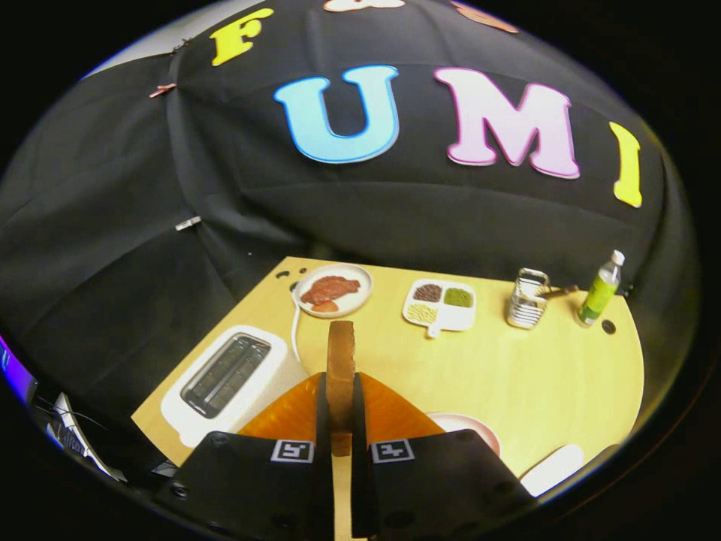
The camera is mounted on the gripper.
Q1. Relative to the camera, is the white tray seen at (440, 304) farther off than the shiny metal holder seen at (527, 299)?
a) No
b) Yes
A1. b

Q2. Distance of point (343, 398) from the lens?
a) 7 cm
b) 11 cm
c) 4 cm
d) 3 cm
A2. b

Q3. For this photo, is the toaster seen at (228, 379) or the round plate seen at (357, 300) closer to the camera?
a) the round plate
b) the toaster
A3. b

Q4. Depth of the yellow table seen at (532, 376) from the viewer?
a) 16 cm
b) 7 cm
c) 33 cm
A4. c

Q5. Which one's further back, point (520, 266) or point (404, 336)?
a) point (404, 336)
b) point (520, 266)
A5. b

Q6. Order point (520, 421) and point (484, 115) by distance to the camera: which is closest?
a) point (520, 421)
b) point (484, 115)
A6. a

